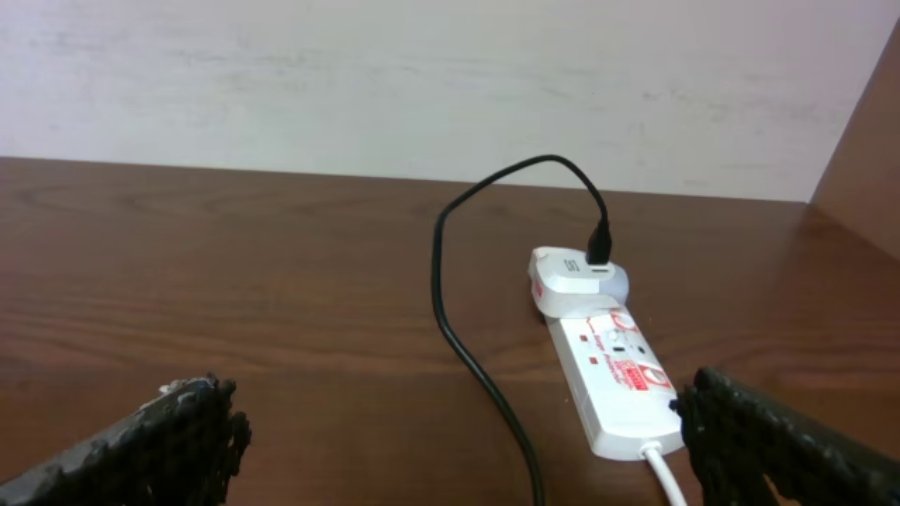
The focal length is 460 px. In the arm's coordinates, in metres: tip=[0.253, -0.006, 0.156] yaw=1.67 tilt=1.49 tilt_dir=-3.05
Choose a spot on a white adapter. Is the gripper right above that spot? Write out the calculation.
White adapter: pixel (620, 385)
Going straight down, the gripper lands: below the image
Offset right in the image ≈ 0.121 m
Offset up in the image ≈ 0.150 m
Image right, in the arm's axes = (cos(yaw), sin(yaw)) = (cos(1.67), sin(1.67)) = (-0.099, 0.995)
Image up, in the arm's axes = (-sin(yaw), cos(yaw)) = (-0.995, -0.099)
Move = offset right × image right + offset up × image up = 0.121 × (-0.099, 0.995) + 0.150 × (-0.995, -0.099) = (-0.161, 0.106) m
New position = tip + move = (0.253, -0.006) + (-0.161, 0.106) = (0.092, 0.100) m
Distance to move = √((-0.161)² + 0.106²) = 0.193 m
Lined up (within 0.02 m)? 0.193 ≥ 0.02, so no
